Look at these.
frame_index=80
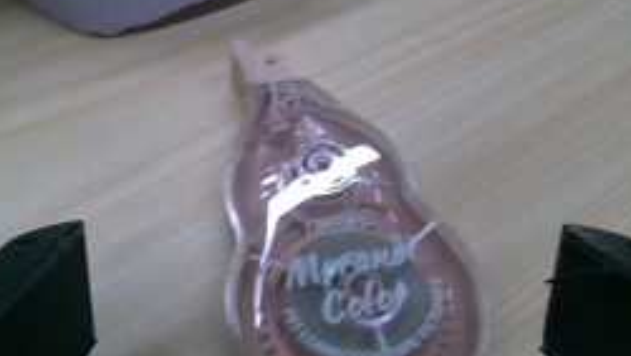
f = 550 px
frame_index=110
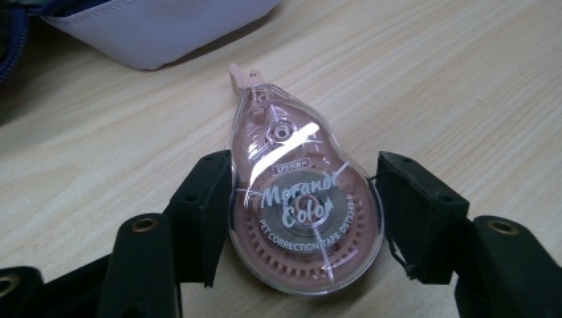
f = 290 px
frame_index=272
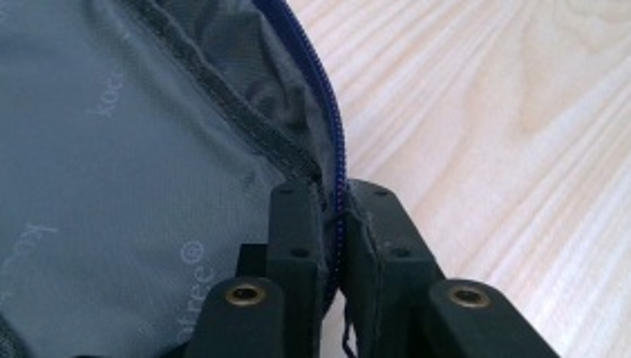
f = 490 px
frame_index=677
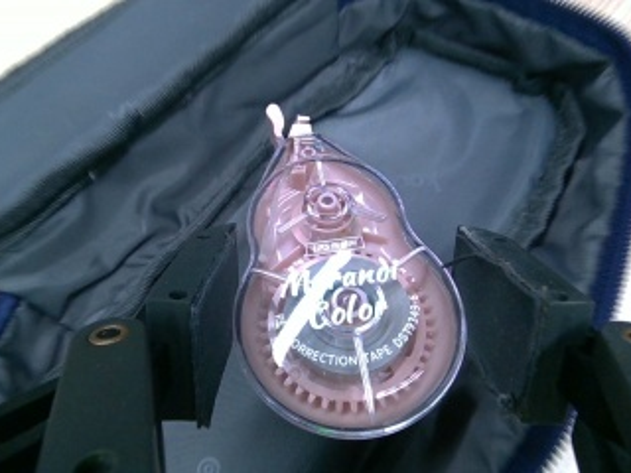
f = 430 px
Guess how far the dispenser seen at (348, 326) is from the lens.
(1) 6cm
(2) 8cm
2
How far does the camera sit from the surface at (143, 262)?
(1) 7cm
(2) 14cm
2
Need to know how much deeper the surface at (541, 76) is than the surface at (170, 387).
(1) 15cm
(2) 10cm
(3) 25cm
2
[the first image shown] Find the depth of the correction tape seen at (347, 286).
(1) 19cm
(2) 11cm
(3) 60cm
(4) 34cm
2
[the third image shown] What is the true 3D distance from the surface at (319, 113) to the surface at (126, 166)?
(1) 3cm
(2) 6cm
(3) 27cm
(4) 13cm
2
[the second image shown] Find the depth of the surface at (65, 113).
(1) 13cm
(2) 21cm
1
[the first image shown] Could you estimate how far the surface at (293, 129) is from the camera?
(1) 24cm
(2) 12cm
2
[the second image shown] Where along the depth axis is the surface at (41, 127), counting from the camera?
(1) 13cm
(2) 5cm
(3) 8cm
1
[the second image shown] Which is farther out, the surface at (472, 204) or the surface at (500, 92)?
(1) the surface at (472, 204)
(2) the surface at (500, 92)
2
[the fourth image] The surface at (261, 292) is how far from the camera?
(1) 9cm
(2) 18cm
1
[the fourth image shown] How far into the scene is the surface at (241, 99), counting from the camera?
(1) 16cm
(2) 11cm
1
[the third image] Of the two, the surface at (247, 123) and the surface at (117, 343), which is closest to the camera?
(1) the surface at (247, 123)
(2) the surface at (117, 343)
2
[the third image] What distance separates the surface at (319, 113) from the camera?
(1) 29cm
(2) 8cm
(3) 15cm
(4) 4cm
3
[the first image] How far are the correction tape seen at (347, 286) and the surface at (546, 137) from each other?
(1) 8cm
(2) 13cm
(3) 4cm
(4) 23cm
1
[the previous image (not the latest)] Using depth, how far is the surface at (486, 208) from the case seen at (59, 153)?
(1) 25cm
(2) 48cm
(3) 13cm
3
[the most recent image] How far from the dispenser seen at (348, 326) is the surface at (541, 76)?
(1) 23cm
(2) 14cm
2
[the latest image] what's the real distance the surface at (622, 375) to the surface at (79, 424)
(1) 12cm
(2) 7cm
2
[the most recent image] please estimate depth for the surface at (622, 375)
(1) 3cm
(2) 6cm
2
